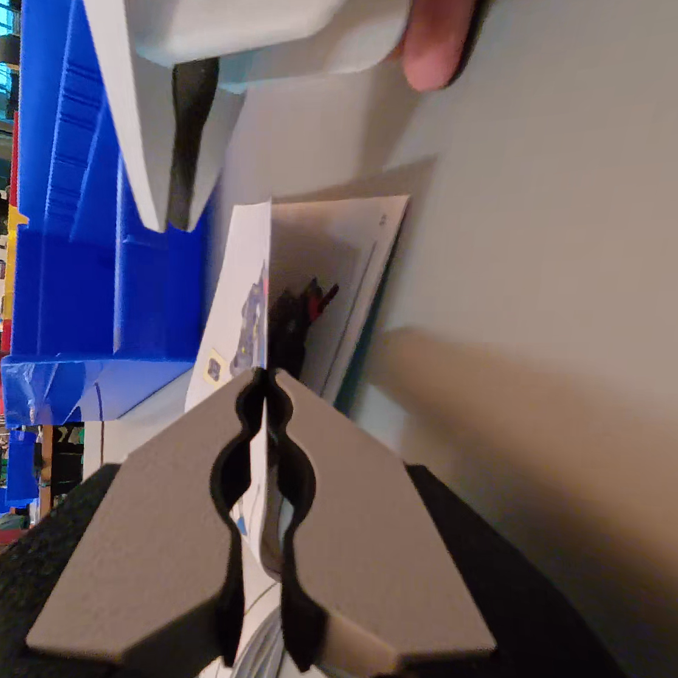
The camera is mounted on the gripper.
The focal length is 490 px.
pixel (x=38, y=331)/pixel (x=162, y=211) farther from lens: pixel (x=38, y=331)
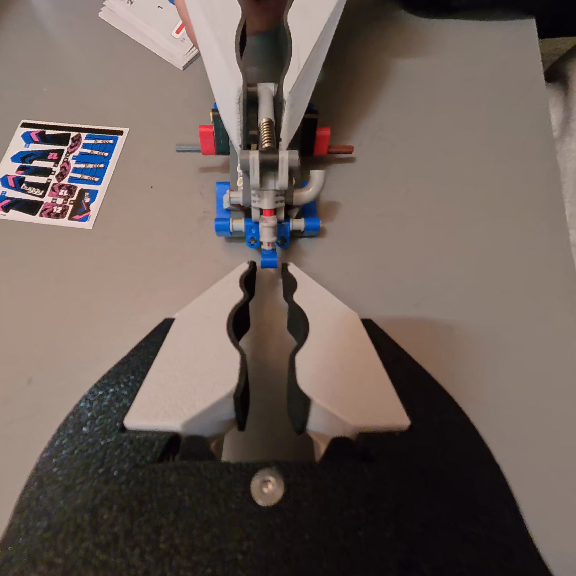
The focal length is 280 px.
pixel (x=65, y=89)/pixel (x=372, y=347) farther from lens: pixel (x=65, y=89)
